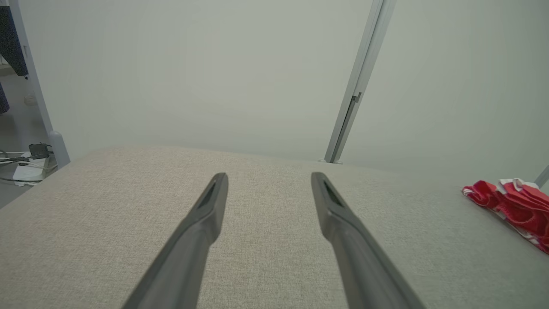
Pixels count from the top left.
Query: is pixel (377, 212) further away than 23 centimeters from cam
Return a boolean.
Result: True
Query: Under 78 centimeters from the camera, pixel (364, 195)? Return a boolean.
Result: True
Query: how far away is pixel (364, 195) from pixel (192, 155)
(in cm)
Result: 33.9 centimeters.
Query: Which has the lower depth value, pixel (192, 155) or pixel (260, 108)?
Result: Pixel (192, 155).
